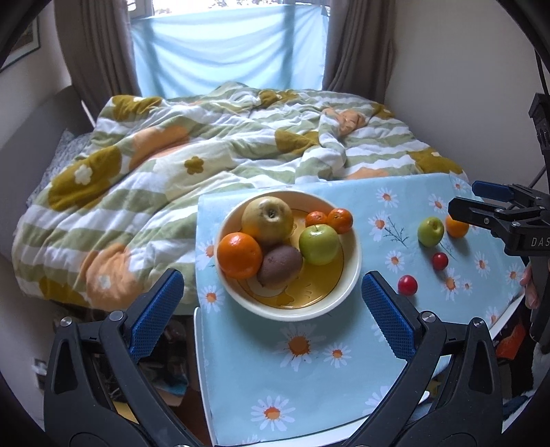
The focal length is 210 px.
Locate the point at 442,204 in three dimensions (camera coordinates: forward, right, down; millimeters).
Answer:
(375, 389, -13)

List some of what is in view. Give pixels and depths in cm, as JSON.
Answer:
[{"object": "kiwi", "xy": [279, 265], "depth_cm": 25.0}, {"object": "daisy tablecloth", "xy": [303, 378], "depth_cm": 19.5}, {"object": "large orange", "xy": [239, 255], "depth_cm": 23.8}, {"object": "green apple", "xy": [319, 243], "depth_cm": 25.6}, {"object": "bowl", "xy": [356, 265], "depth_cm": 25.8}, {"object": "pear", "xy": [267, 220], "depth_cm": 26.5}]

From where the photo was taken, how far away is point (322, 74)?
4.334 feet

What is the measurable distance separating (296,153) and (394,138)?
51.1 centimetres

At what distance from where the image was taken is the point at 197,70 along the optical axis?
1.119 meters

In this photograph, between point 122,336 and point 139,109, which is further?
point 139,109

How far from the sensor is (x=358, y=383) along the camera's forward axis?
185mm

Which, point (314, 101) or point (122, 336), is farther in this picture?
point (314, 101)

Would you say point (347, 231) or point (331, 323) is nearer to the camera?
point (331, 323)

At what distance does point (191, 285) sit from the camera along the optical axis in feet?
1.434

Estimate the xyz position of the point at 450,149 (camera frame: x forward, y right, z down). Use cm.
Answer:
(78.2, 92.3, -32.0)

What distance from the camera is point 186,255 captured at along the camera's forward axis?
0.470 metres

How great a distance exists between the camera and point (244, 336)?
230mm

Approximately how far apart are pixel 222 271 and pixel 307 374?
170mm

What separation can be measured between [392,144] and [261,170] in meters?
0.614

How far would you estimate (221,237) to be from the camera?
28.3 cm

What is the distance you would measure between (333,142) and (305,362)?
25.78 inches

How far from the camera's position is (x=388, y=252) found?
1.006 feet
